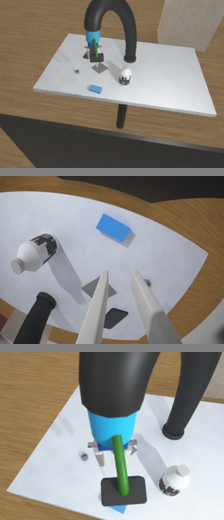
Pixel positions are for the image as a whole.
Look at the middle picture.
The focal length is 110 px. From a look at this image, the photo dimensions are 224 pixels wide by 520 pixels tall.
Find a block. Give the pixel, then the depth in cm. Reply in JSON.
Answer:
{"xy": [113, 227], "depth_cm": 22.8}

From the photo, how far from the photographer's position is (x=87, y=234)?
252 mm

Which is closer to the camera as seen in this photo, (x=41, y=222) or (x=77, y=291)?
(x=41, y=222)

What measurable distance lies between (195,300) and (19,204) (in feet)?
9.886

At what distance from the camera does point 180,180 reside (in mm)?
300

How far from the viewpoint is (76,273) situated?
0.301 metres

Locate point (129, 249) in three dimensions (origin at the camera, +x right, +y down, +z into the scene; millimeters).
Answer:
(46, -26, 272)

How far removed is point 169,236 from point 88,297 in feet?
1.059

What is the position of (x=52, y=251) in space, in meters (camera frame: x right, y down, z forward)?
(-0.144, -0.022, 0.226)

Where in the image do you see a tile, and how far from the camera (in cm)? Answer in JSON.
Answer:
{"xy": [92, 287], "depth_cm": 32.0}

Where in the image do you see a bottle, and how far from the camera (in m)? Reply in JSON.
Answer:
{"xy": [35, 253], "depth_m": 0.164}

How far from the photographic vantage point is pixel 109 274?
0.304 metres

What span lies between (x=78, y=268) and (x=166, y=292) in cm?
31.9

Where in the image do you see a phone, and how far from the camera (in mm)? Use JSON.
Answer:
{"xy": [114, 317], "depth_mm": 388}

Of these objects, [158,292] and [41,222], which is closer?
[41,222]

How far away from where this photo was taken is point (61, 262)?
0.935 feet

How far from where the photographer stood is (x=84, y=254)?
275mm

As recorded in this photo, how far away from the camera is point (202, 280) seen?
1552mm

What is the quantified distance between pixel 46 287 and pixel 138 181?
769 mm

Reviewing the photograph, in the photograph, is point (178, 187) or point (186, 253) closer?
point (186, 253)

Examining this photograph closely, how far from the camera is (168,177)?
0.328m
